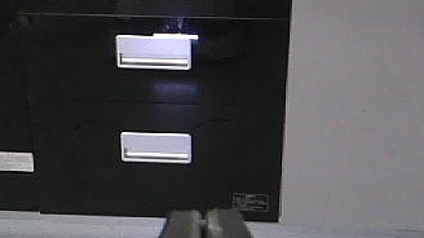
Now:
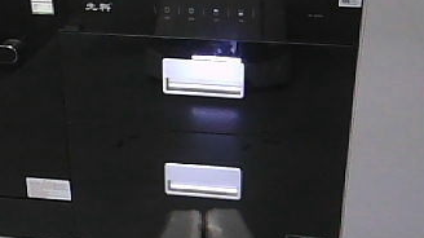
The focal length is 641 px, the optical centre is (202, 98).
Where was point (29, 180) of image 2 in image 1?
out of view
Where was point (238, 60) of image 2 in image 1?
[185, 35]
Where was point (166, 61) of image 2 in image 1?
[119, 37]
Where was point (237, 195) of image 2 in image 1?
[187, 159]
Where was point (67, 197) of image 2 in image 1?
[30, 168]
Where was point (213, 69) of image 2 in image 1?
[162, 43]
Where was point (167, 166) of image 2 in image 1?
[123, 135]
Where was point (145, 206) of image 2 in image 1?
[103, 174]
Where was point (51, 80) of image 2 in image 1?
[12, 59]
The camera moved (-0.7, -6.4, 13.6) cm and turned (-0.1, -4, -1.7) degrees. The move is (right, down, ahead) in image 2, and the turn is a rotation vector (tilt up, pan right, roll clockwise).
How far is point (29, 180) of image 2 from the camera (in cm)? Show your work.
Match in image 1: out of view, so can't triangulate
Depth by eye ≈ 143.2 cm
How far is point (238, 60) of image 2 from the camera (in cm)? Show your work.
Match in image 1: (185, 35)
Lens distortion: small
Corrected for the turn = (185, 35) rotated by (0.1, 4, 1.7) degrees = (232, 34)
Shift in y = 34 − 60 = -26 px
Pixels from centre = 34 − 98 = -64 px
Depth = (focal length × move down − pixels from centre × move ahead) ÷ shift = (641 × (-6.4) − (-64) × 13.6) ÷ (-26) = (-4102.4 − (-870.4)) ÷ (-26) = -3232 ÷ (-26) = 124.3 cm
